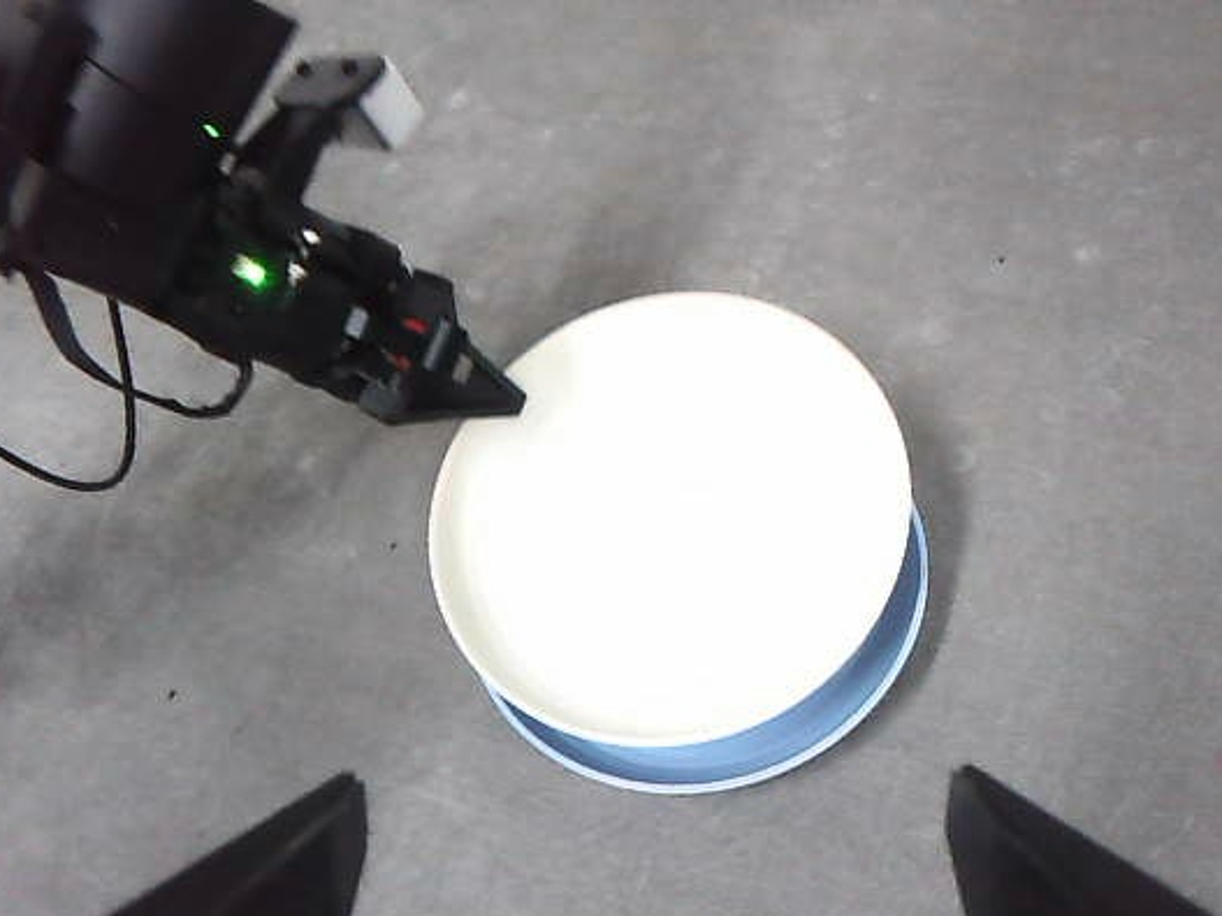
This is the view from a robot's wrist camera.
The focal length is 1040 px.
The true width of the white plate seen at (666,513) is 186 millimeters.
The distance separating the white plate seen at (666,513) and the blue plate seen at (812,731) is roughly 106 millimeters.
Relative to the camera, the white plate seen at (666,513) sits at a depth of 431 millimeters.
